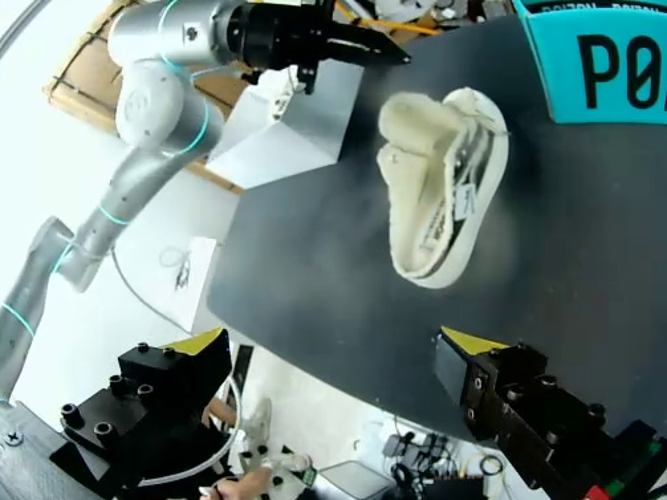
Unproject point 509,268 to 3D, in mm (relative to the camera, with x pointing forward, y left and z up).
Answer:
(249, -182, -21)

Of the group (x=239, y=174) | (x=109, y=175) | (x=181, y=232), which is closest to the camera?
(x=239, y=174)

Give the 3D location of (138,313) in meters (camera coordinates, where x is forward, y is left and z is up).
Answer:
(1.240, 1.063, -0.363)

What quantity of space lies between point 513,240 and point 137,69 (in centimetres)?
46.1

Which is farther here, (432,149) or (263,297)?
(263,297)

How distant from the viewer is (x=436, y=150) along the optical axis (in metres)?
0.298

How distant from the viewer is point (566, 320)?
0.622ft

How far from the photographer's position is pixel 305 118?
45.4 centimetres

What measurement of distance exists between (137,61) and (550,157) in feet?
1.642

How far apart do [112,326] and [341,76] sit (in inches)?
61.94

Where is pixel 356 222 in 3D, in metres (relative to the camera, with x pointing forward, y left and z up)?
(0.426, -0.034, 0.042)

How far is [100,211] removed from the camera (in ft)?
0.940

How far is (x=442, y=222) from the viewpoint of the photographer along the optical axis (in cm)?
29.3

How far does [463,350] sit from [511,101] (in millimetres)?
373

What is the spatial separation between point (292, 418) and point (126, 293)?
1113 millimetres

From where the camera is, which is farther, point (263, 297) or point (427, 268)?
point (263, 297)

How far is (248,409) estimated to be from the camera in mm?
1588

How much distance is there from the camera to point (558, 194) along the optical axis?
0.738 ft

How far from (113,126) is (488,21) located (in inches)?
62.03

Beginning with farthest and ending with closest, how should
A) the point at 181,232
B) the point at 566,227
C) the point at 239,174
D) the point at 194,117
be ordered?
the point at 181,232
the point at 239,174
the point at 194,117
the point at 566,227

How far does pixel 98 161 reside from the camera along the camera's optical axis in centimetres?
101.1

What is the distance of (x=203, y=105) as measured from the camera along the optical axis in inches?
11.59
